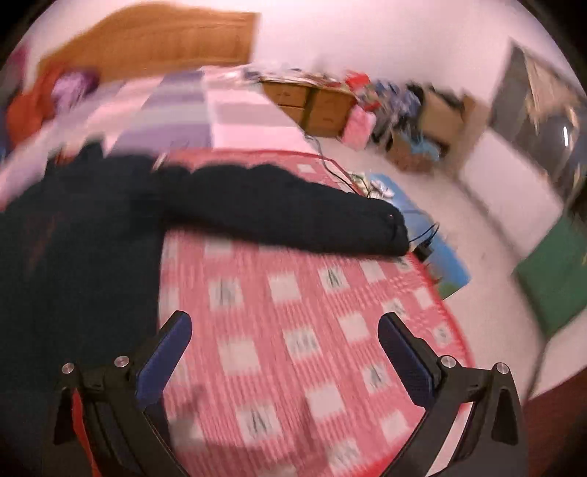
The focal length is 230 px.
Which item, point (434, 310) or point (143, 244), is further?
point (434, 310)

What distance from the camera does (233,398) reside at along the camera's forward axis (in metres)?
0.180

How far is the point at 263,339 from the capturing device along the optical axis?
9.12 inches

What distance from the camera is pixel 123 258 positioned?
22.8 cm

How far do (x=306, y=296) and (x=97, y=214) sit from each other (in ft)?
1.128

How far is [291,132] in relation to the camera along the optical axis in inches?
26.62

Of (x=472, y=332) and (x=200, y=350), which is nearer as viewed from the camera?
(x=200, y=350)

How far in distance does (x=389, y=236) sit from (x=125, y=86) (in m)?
1.833

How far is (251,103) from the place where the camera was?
83.8 cm

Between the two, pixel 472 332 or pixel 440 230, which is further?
pixel 440 230

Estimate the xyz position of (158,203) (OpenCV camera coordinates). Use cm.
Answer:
(-18.4, -6.4, 28.1)

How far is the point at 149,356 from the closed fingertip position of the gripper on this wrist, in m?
0.082

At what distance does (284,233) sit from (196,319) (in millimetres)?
168

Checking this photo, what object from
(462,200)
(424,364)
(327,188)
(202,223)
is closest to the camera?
(424,364)

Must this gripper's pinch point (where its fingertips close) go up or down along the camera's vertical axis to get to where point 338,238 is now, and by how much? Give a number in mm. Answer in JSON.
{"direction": "up", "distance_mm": 52}

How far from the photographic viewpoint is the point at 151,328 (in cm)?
19.5

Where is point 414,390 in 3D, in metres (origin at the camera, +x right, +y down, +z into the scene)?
(0.050, 0.056, 0.066)

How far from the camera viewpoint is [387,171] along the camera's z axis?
175.3 centimetres

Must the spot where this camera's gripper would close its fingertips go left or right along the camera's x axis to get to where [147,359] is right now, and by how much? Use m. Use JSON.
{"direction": "left", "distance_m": 0.052}

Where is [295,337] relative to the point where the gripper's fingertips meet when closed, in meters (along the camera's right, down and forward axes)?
(0.008, 0.064, 0.114)

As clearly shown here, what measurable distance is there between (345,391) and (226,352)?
138 millimetres

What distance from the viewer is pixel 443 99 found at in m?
1.686

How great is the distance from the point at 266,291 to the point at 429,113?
2.437 metres

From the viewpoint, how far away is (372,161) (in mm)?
1798

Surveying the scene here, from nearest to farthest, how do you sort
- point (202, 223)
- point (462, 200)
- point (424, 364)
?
point (424, 364), point (202, 223), point (462, 200)

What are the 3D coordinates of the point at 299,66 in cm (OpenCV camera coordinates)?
(10.5, -155.0, 146.4)

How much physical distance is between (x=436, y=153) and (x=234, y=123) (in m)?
2.039
